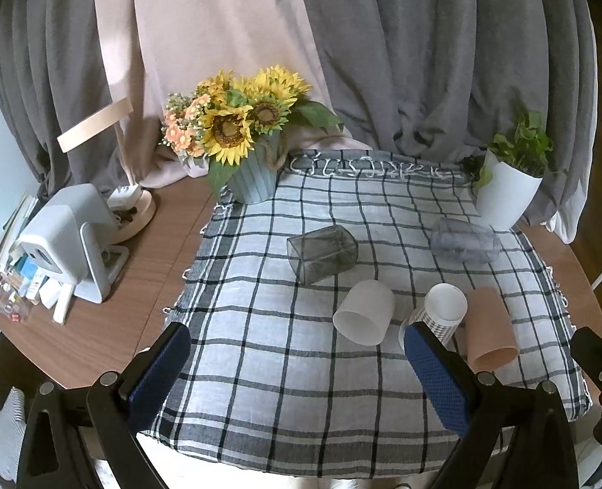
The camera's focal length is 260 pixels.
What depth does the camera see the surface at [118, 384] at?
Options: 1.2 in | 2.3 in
2.3 in

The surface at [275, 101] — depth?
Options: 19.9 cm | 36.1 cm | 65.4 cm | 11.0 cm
36.1 cm

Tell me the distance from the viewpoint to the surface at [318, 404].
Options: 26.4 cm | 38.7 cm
26.4 cm

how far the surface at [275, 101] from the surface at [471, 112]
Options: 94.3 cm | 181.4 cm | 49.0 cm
49.0 cm

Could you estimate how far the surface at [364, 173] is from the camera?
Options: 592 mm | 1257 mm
592 mm

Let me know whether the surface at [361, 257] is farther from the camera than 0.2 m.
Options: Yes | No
Yes

